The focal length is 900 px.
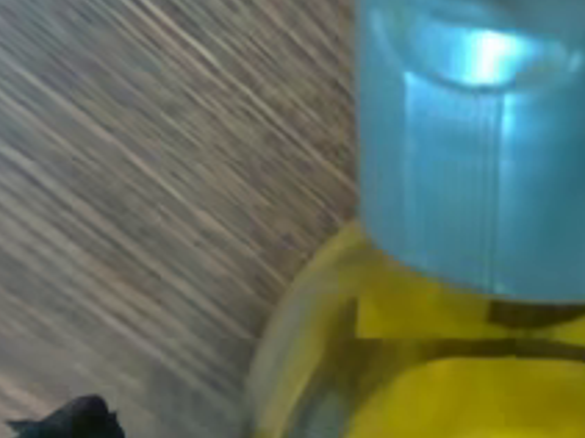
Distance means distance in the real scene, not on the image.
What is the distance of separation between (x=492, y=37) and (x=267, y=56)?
34mm

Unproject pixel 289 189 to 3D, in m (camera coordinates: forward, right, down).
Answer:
(0.108, 0.000, -0.003)

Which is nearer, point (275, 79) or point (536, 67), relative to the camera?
point (536, 67)

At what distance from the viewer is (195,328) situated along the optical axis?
118 millimetres

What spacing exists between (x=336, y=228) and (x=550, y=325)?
0.035 metres

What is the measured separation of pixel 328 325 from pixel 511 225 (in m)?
0.022

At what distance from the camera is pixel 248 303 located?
0.115 meters

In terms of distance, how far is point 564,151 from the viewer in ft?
0.245

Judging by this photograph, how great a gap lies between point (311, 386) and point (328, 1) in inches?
1.57

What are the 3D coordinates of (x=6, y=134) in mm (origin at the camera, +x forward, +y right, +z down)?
(109, -30, -10)

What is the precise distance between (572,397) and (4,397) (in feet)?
0.247

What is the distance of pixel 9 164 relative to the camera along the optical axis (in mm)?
110

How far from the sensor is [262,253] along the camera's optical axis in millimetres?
112

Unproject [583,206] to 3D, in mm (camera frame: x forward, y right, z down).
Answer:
(76, 25, -1)

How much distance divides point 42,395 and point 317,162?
0.047 m

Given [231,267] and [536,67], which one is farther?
[231,267]

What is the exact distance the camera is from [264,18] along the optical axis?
3.89 inches

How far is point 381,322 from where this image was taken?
8.7cm

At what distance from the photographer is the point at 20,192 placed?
112 millimetres

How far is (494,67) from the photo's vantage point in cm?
7.3
